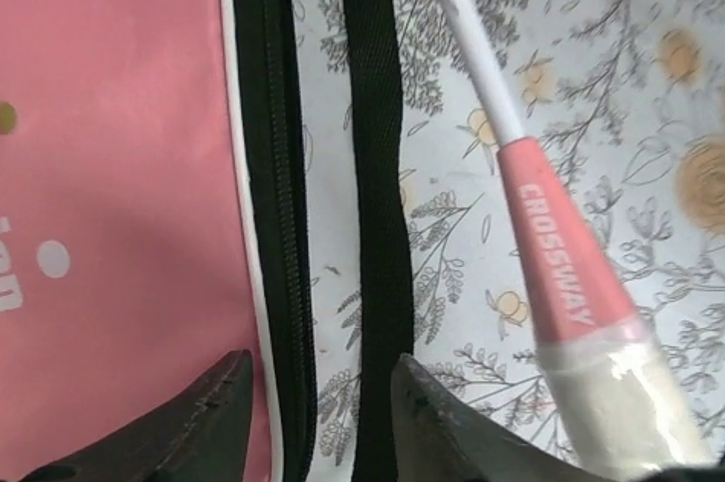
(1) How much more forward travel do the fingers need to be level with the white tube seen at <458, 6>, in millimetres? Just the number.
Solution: 51
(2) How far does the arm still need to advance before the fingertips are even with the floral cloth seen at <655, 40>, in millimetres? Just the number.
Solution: 153
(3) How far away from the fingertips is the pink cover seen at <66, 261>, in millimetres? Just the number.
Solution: 78
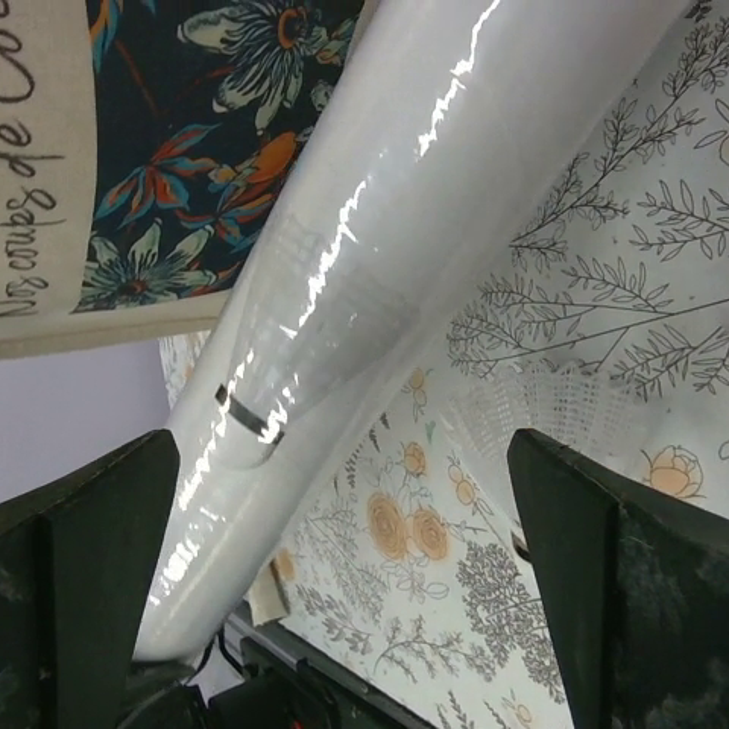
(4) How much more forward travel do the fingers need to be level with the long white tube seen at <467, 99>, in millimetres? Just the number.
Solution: 57
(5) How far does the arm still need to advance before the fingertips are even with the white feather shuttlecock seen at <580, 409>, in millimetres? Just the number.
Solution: 47
